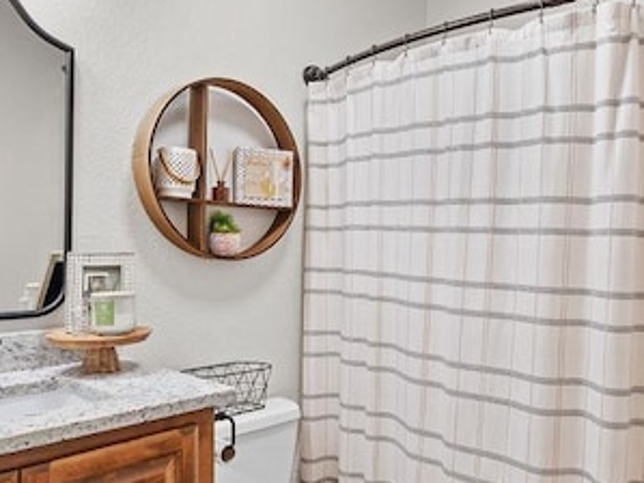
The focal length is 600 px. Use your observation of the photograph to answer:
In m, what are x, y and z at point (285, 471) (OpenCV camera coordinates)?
(-0.11, 0.76, 1.97)

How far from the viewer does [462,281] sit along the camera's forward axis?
5.97ft

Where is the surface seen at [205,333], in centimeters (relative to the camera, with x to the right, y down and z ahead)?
(-38, 31, 205)

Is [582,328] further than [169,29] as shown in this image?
No

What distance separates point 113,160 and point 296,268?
2.59ft

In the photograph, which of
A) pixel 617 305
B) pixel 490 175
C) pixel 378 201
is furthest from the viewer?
pixel 378 201

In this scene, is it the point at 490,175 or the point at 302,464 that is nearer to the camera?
the point at 490,175

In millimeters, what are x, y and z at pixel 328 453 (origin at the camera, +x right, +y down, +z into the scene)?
(32, 819, 2289)

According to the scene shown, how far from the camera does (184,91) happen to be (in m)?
1.97

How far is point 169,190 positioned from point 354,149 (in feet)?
2.22

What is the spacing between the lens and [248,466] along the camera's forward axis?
1874 mm

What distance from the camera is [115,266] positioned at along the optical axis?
174 cm

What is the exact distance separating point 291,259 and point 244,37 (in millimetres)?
818

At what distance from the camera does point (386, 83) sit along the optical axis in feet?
6.78

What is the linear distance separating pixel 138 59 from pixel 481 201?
3.72 ft

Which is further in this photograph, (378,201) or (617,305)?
(378,201)

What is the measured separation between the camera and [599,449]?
146 centimetres

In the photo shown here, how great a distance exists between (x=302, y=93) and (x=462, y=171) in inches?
31.3

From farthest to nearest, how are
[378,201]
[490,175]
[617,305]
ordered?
[378,201] > [490,175] > [617,305]

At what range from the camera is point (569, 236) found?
157 cm

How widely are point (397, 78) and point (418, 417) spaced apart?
1.13 meters

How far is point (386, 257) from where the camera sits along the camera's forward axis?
206 centimetres

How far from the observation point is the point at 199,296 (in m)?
2.05
